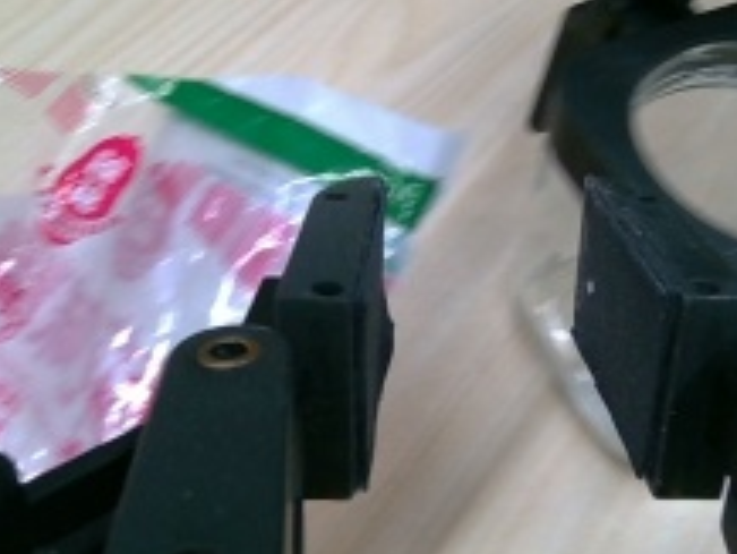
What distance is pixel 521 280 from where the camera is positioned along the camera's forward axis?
0.215 metres

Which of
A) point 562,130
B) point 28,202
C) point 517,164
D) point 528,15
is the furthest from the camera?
point 528,15

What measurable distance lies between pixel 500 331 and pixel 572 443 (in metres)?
0.036

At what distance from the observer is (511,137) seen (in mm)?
245

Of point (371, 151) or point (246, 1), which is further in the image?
point (246, 1)

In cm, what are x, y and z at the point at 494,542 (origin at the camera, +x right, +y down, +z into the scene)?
(3.0, 6.3, 17.6)

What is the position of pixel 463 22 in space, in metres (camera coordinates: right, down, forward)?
(0.037, -0.099, 0.278)

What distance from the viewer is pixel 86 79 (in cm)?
17.3

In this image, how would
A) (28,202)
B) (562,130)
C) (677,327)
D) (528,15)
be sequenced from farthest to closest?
(528,15), (28,202), (562,130), (677,327)

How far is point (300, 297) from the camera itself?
0.075 m

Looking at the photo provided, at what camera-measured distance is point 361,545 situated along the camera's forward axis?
17.7 centimetres

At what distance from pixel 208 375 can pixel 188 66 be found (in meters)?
0.220

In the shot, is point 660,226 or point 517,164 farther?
point 517,164

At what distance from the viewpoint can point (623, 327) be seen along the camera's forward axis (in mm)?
85

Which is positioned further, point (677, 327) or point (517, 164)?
point (517, 164)

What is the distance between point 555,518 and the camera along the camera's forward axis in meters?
0.179

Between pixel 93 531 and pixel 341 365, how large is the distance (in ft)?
0.087

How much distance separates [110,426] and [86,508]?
8.3 centimetres

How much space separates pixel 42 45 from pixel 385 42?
0.410 feet

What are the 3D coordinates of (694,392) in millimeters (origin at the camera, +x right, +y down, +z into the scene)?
(34, 12, 74)

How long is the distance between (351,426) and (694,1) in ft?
0.443

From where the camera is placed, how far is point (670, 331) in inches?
2.87

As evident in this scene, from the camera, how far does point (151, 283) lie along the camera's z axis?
155 mm
